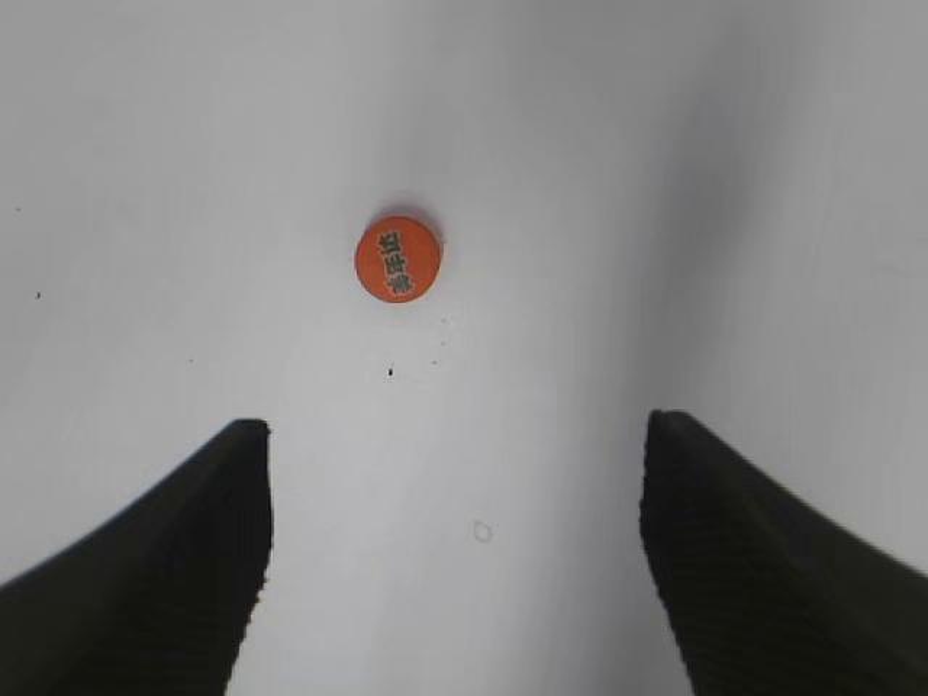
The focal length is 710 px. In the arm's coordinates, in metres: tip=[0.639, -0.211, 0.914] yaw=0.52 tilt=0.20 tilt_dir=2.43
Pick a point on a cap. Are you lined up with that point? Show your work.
Cap: pixel (399, 258)
Spot straight below the gripper: (478, 300)
Error right in the image ≈ -0.026 m
Error up in the image ≈ 0.017 m
Image right, in the arm's axes = (cos(yaw), sin(yaw)) = (cos(0.52), sin(0.52)) = (0.868, 0.497)
Image up, in the arm's axes = (-sin(yaw), cos(yaw)) = (-0.497, 0.868)
Move = error right × image right + error up × image up = -0.026 × (0.868, 0.497) + 0.017 × (-0.497, 0.868) = (-0.031, 0.002) m
Goal = tip + move = (0.639, -0.211) + (-0.031, 0.002) = (0.608, -0.209) m
Distance to move = √((-0.031)² + 0.002²) = 0.031 m
Lined up (within 0.02 m)? 0.031 ≥ 0.02, so no
